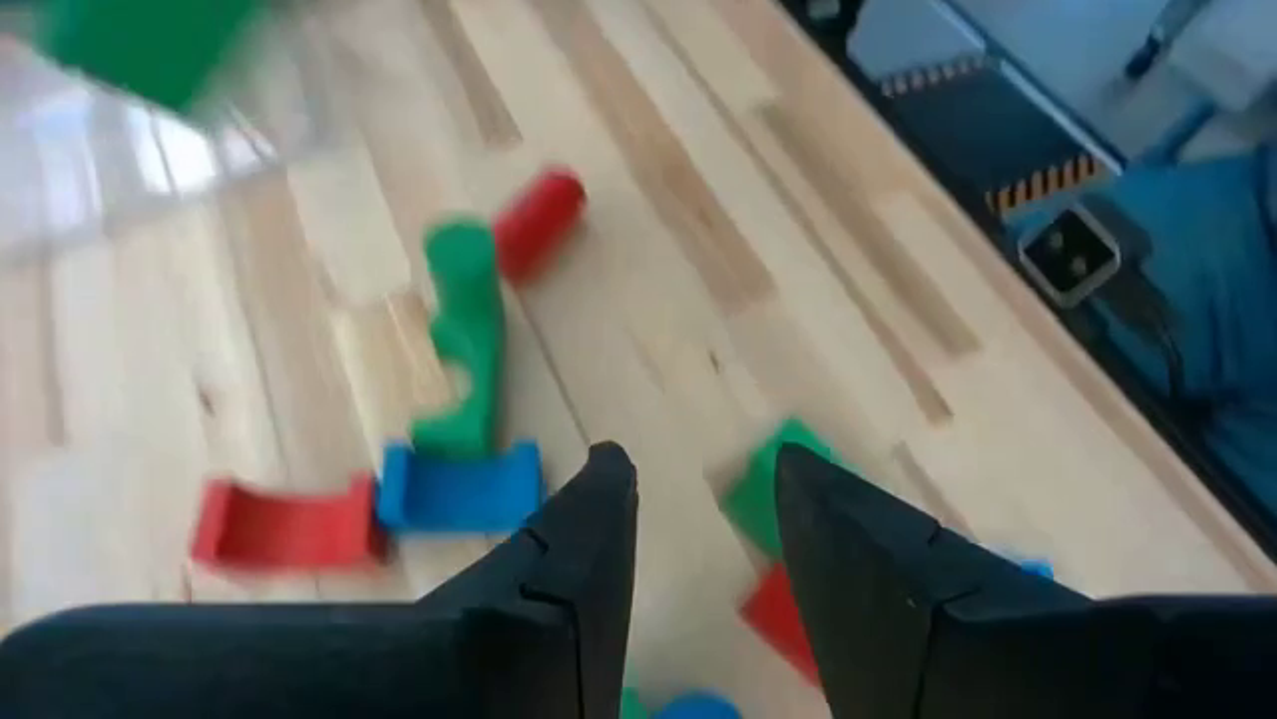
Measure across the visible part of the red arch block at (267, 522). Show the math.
Actual span ≈ 6.1 cm
Edge pixels: (197, 525), (373, 520)
Span in pixels = √((373 − 197)² + (525 − 520)²) = 176 px
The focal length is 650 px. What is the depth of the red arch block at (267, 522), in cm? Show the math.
Depth = focal length × actual span / span in pixels = 650 × 6.1 / 176 = 22.5 cm
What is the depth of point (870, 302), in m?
0.35
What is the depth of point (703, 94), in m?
0.42
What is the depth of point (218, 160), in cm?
34.9
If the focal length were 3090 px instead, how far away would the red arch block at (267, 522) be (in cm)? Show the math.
Depth = focal length × actual span / span in pixels = 3090 × 6.1 / 176 = 107.1 cm
